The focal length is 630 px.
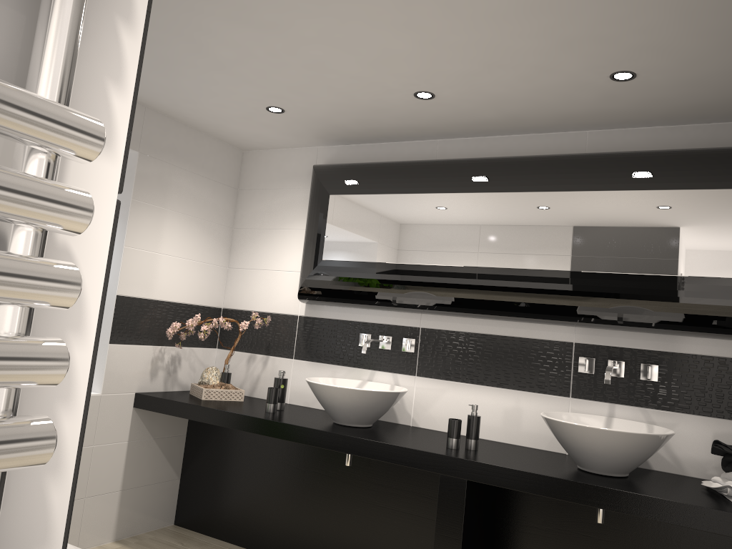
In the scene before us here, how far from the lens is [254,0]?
7.80 feet

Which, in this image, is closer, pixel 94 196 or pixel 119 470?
pixel 94 196

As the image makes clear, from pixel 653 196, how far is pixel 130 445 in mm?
3152

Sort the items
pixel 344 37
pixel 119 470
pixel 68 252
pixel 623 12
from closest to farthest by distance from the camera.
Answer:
pixel 68 252, pixel 623 12, pixel 344 37, pixel 119 470

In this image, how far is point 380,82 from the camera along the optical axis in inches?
119

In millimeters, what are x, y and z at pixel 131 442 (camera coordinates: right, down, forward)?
(-1384, 1110, 3733)

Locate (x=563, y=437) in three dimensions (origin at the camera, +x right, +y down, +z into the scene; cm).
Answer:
(85, 79, 273)

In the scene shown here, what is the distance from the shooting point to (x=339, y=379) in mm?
3686

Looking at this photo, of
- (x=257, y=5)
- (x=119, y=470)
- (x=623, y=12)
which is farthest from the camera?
(x=119, y=470)

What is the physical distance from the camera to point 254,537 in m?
3.75

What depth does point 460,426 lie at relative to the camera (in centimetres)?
298

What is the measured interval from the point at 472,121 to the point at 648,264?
1174 millimetres

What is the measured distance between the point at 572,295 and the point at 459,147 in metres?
1.15

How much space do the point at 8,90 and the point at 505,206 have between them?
10.3 feet

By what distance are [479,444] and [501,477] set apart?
0.54 metres

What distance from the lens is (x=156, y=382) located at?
389 centimetres

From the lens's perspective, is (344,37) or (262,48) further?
(262,48)

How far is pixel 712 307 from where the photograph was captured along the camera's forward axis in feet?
9.06

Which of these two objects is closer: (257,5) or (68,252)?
(68,252)

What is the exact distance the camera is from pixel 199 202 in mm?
4154

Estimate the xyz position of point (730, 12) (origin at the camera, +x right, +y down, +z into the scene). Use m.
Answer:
(1.22, -0.81, 2.12)

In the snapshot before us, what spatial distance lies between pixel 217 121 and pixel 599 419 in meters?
2.74

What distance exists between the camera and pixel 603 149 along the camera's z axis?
3.32 metres
